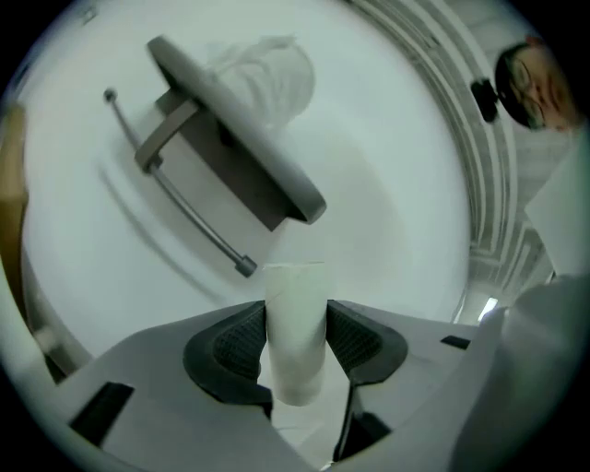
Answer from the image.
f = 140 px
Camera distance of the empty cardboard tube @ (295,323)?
The empty cardboard tube @ (295,323) sits about 73 mm away.
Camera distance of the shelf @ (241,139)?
The shelf @ (241,139) sits about 81 mm away.
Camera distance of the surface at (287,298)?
The surface at (287,298) sits about 77 mm away.
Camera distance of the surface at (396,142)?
The surface at (396,142) sits about 250 mm away.
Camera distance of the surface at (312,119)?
The surface at (312,119) sits about 191 mm away.
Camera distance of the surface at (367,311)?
The surface at (367,311) sits about 64 mm away.
